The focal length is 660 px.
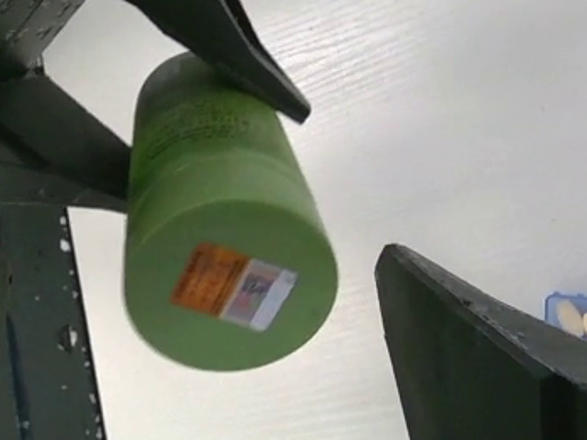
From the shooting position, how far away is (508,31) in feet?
1.258

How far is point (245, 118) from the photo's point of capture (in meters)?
0.180

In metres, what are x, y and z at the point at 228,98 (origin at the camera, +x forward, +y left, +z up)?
(0.188, 0.019, 0.035)

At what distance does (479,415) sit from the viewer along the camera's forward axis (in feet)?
0.331

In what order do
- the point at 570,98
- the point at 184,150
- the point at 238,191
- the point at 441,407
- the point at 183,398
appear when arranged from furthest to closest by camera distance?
the point at 183,398
the point at 570,98
the point at 184,150
the point at 238,191
the point at 441,407

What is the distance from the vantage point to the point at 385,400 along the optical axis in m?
0.379

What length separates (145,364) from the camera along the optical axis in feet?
1.406

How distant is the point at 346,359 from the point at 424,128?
0.140 m

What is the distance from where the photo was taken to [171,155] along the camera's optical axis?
6.44 inches

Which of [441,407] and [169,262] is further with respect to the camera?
[169,262]

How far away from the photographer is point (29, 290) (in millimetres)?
462

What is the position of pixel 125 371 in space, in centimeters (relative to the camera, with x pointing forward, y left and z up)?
(43.2, 11.1, -10.0)

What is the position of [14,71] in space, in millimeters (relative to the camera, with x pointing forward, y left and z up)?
(199, 89, 47)

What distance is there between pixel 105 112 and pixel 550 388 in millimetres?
428

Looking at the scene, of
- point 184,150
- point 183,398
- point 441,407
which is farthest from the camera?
point 183,398

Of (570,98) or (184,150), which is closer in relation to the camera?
(184,150)

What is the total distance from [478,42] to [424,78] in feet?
0.116

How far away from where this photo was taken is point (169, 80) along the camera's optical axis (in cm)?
20.5

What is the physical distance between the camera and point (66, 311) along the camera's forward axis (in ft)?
1.478

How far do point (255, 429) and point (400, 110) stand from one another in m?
0.207

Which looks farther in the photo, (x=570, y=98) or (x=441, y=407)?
(x=570, y=98)

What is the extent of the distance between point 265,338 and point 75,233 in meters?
0.336
